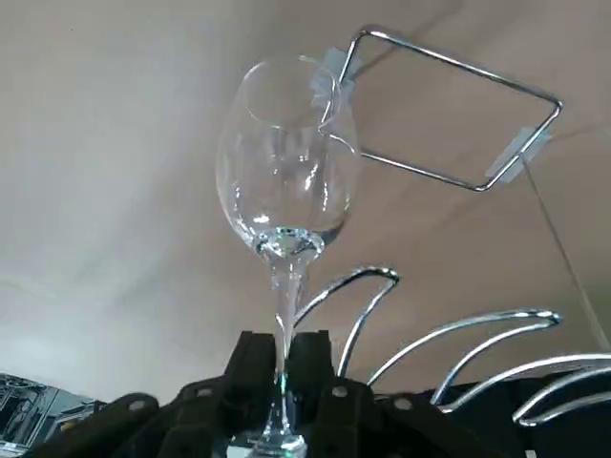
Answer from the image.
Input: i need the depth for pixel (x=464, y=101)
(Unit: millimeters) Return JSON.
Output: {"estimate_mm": 336}
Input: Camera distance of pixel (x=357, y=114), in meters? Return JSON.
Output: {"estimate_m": 0.358}
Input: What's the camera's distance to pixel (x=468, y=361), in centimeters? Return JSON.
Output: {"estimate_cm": 74.4}
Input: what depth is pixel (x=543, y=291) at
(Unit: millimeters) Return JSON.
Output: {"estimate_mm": 542}
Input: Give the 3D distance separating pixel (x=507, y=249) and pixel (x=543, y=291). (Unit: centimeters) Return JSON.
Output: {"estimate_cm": 12.5}
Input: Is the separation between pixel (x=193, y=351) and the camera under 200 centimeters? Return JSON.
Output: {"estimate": true}
